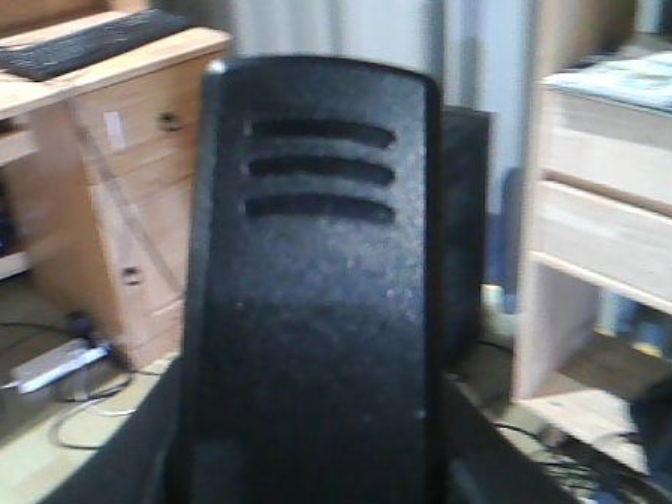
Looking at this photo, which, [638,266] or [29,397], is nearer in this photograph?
[638,266]

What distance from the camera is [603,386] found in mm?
1463

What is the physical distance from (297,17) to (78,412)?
110.5 centimetres

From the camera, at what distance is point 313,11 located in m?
1.84

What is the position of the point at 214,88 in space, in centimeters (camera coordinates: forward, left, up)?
(11.1, 1.9, 2.5)

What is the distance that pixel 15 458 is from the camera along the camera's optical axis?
147.3cm

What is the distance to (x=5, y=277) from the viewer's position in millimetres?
1981

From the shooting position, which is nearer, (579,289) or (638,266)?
(638,266)

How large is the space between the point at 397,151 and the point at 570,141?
107.0 centimetres

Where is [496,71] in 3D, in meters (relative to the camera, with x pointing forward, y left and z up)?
(1.510, -0.326, 0.370)

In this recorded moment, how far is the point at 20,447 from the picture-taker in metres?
1.50

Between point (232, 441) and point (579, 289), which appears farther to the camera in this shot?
point (579, 289)

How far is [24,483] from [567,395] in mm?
1051

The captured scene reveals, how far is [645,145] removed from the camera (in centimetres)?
103.7

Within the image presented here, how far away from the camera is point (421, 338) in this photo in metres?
0.10

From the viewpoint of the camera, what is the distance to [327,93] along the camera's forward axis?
0.364 ft

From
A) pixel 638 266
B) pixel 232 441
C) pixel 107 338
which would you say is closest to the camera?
pixel 232 441

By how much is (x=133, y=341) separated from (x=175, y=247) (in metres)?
0.23

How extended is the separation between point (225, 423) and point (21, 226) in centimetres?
193.4

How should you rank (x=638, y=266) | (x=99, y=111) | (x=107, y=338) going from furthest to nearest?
(x=107, y=338) > (x=99, y=111) > (x=638, y=266)

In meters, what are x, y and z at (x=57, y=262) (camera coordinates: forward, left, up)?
(1.765, 0.673, -0.025)

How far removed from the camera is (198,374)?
95mm

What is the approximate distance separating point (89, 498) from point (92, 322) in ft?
5.86
